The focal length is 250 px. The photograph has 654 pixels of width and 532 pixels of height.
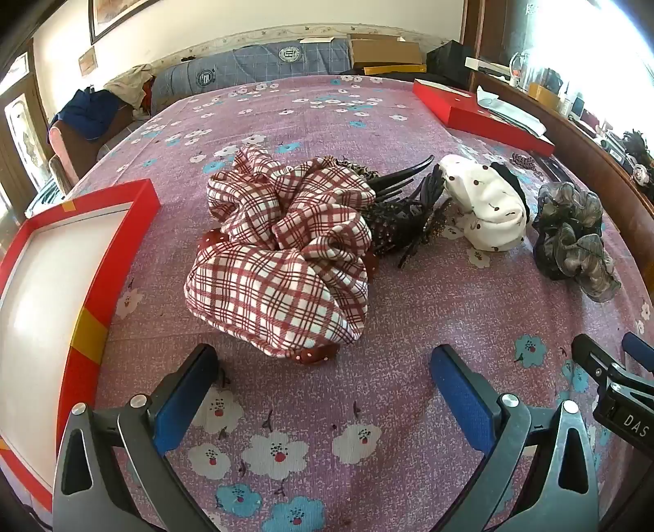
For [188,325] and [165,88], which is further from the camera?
[165,88]

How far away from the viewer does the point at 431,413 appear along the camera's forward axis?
9.4cm

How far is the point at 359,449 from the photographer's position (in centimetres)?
8.6

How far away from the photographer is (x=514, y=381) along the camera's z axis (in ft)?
0.321

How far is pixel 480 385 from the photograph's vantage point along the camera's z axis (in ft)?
0.230

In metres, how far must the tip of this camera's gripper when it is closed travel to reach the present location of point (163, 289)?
0.104

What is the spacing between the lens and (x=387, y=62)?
2.794 feet

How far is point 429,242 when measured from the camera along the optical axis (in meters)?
0.155

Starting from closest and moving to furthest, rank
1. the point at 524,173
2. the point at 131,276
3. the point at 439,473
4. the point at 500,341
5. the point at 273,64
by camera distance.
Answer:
the point at 439,473
the point at 500,341
the point at 131,276
the point at 524,173
the point at 273,64

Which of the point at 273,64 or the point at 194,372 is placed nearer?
the point at 194,372

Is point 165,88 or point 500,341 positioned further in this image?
point 165,88

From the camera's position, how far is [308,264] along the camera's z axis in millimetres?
78

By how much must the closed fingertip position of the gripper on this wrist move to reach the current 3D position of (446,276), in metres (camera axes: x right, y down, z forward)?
(0.073, -0.033, 0.008)

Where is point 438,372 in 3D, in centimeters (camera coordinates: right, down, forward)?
(5.0, 4.4, 9.8)

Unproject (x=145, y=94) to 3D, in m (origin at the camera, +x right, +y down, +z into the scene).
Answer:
(-1.343, -1.338, 1.142)

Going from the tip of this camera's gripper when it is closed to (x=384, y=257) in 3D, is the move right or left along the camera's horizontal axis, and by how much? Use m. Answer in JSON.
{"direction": "right", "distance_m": 0.035}

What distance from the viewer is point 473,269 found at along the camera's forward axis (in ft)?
0.467

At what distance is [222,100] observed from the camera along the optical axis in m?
0.398

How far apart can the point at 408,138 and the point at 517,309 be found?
0.748ft

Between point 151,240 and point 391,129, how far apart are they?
286mm

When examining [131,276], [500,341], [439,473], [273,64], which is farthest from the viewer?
[273,64]

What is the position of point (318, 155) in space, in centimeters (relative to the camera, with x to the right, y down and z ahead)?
(-0.7, -11.3, 22.3)

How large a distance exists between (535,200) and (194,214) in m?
0.338

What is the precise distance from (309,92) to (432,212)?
0.412 m

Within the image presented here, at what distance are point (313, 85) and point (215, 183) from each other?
0.488m

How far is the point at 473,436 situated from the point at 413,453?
3.4cm

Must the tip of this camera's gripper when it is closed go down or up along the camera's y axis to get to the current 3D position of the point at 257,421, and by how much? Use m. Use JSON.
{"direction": "down", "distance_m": 0.030}
